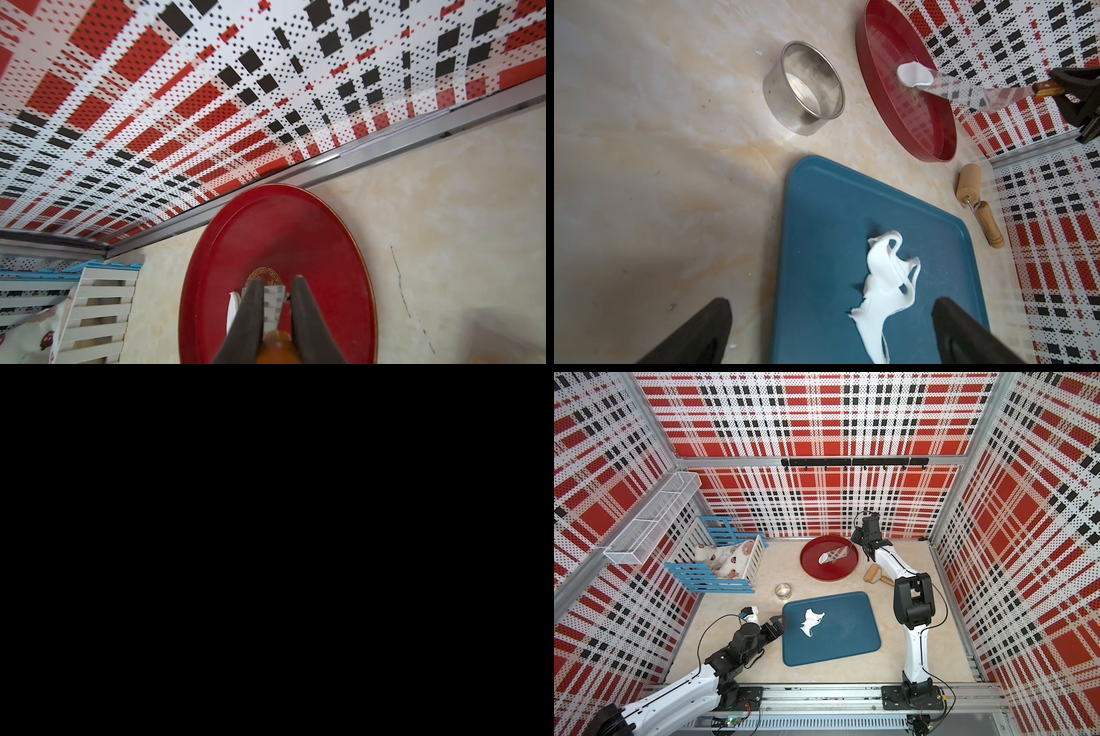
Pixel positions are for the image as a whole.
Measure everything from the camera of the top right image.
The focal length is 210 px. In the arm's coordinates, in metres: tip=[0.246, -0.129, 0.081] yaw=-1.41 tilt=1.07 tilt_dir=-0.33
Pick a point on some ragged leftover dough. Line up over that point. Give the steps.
Ragged leftover dough: at (884, 288)
Where the gripper would land: (761, 303)
Offset right in the image ~ 0.119 m
Offset up in the image ~ 0.009 m
Image right, in the arm's axes = (cos(yaw), sin(yaw)) = (cos(-1.41), sin(-1.41)) = (0.160, -0.987)
Image up, in the arm's axes = (-sin(yaw), cos(yaw)) = (0.987, 0.160)
Move = offset right * image right + offset up * image up = 0.119 * (0.160, -0.987) + 0.009 * (0.987, 0.160) = (0.028, -0.116) m
Target = tip + move = (0.246, -0.129) + (0.028, -0.116) = (0.274, -0.245) m
Distance to move = sqrt(0.028**2 + (-0.116)**2) = 0.119 m
Lined up already (within 0.02 m)? 0.119 >= 0.02, so no
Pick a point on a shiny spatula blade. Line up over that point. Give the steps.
Shiny spatula blade: at (964, 94)
Where the gripper would land: (761, 303)
Offset right in the image ~ 0.295 m
Offset up in the image ~ 0.304 m
Image right, in the arm's axes = (cos(yaw), sin(yaw)) = (cos(-1.41), sin(-1.41)) = (0.160, -0.987)
Image up, in the arm's axes = (-sin(yaw), cos(yaw)) = (0.987, 0.160)
Move = offset right * image right + offset up * image up = 0.295 * (0.160, -0.987) + 0.304 * (0.987, 0.160) = (0.347, -0.243) m
Target = tip + move = (0.246, -0.129) + (0.347, -0.243) = (0.593, -0.372) m
Distance to move = sqrt(0.347**2 + (-0.243)**2) = 0.424 m
Lined up already (within 0.02 m)? 0.424 >= 0.02, so no
